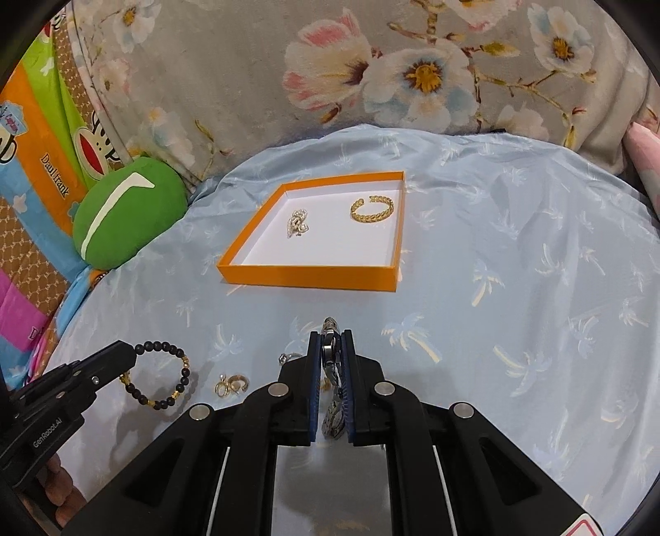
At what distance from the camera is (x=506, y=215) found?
265 mm

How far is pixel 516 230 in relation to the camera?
24.7 cm

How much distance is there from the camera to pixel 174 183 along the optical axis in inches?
21.14

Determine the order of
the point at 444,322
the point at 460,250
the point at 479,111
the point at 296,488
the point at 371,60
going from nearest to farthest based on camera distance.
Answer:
the point at 296,488
the point at 444,322
the point at 460,250
the point at 371,60
the point at 479,111

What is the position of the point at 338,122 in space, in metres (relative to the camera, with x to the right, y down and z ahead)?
(0.013, -0.307, 0.441)

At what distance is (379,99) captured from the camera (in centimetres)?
38.8

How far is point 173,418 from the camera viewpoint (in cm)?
17.9

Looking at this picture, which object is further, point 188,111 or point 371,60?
point 188,111

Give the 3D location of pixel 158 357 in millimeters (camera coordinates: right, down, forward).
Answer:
(-202, 93, 239)

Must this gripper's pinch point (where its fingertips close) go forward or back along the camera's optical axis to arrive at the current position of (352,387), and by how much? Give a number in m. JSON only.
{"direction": "back", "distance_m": 0.047}

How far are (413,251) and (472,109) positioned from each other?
0.359 meters

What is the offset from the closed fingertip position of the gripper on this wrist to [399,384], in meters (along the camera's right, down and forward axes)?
(0.048, 0.041, 0.042)

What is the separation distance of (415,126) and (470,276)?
1.147 ft

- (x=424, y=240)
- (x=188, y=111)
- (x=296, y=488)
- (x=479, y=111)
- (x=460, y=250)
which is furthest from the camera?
(x=188, y=111)

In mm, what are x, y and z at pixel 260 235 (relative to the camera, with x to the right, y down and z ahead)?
(-105, -62, 363)

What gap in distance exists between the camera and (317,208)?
381 millimetres

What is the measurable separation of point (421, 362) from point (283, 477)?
133 millimetres

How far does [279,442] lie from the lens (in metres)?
0.065

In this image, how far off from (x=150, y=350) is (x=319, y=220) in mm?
270

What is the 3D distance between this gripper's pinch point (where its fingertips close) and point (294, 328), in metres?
0.108

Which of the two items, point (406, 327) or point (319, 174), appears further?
point (319, 174)

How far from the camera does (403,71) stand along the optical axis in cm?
32.4

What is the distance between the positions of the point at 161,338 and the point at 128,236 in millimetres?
376

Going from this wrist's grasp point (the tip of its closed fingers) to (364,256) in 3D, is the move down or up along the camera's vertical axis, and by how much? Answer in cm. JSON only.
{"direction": "up", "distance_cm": 6.0}

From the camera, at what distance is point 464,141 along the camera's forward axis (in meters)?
0.362

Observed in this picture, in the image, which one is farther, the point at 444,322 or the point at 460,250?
the point at 460,250

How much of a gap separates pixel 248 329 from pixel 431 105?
47.5 centimetres
